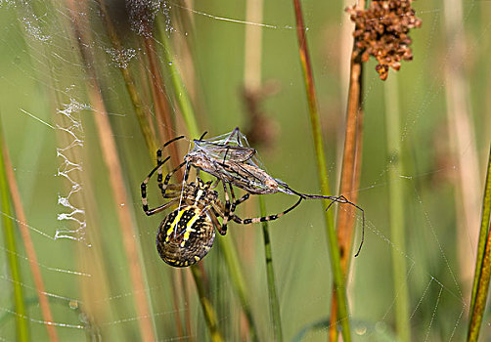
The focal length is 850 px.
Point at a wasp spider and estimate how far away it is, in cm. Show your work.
Pixel: (194, 215)
Opposite edges: (143, 209), (299, 203)
Span in pixels = √((299 - 143)² + (209 - 203)²) = 156 px
Physical span ≈ 3.5 cm
Depth = focal length · physical span / span in pixels = 850 · 3.5 / 156 = 19.1 cm
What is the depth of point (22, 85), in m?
0.197
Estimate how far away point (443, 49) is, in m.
0.207
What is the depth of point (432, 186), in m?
0.215
